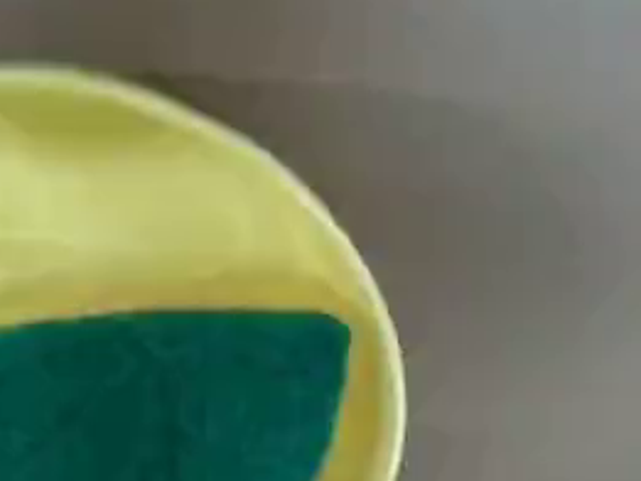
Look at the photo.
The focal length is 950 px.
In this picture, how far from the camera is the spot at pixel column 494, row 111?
Roughly 0.182 m.
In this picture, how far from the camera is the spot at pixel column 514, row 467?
Roughly 0.205 m.
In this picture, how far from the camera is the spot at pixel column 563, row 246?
Roughly 0.191 m.
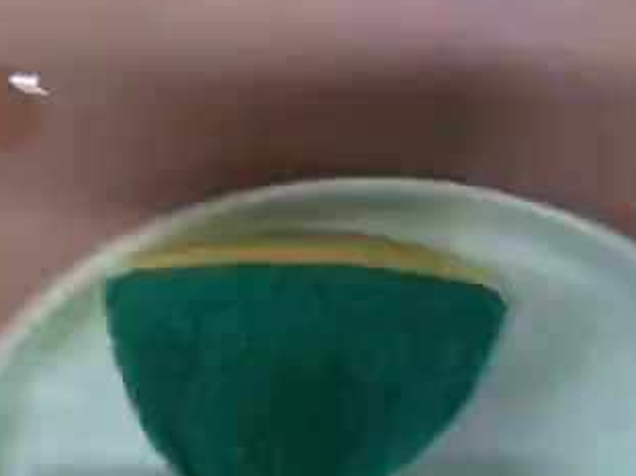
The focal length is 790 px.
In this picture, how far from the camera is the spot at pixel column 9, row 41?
Roughly 0.151 m.
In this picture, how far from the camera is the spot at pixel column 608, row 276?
Roughly 0.142 m.
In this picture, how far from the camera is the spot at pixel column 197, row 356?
Roughly 0.125 m.
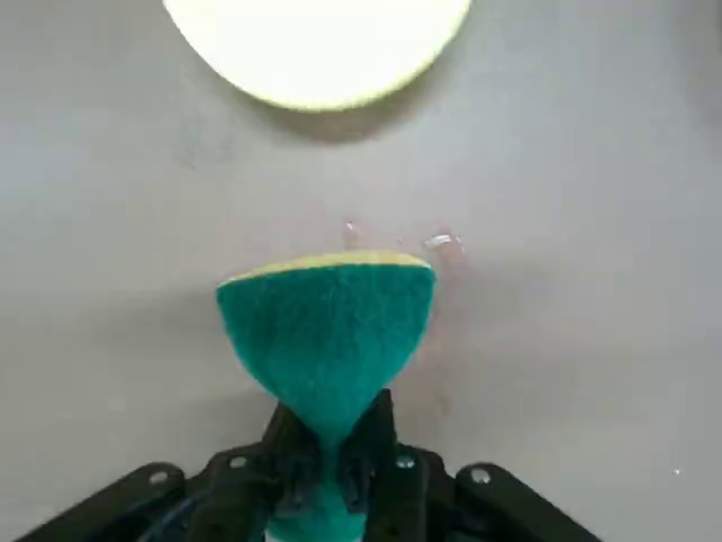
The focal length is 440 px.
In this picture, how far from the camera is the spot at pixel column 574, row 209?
Roughly 0.207 m.
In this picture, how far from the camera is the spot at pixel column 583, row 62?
Roughly 0.197 m.
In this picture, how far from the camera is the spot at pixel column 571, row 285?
Roughly 0.213 m.
